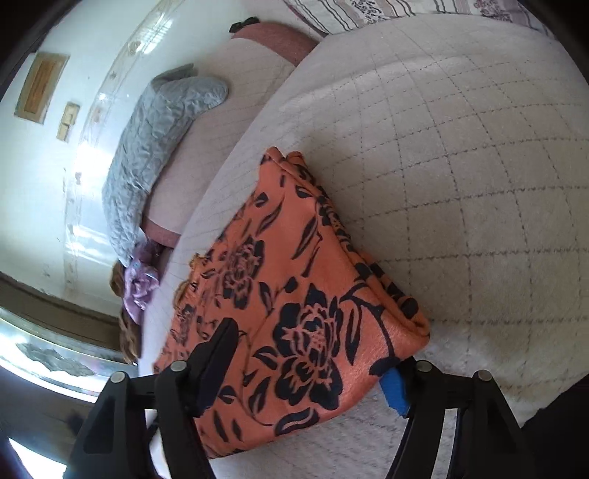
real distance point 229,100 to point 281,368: 608 mm
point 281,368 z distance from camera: 131 mm
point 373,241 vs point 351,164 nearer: point 373,241
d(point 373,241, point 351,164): 79 mm
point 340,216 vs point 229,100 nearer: point 340,216
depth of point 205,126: 492 mm
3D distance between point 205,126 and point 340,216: 530 mm
